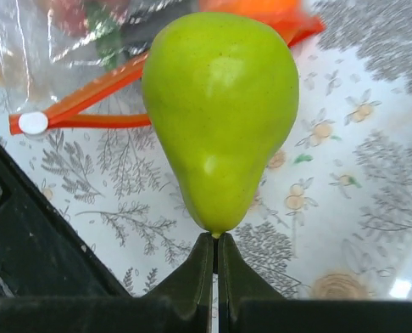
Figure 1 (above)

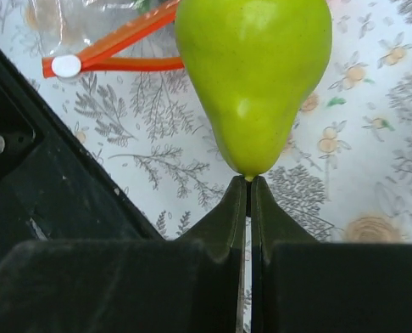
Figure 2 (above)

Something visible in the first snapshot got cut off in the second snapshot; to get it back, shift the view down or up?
up
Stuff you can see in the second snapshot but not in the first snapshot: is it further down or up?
down
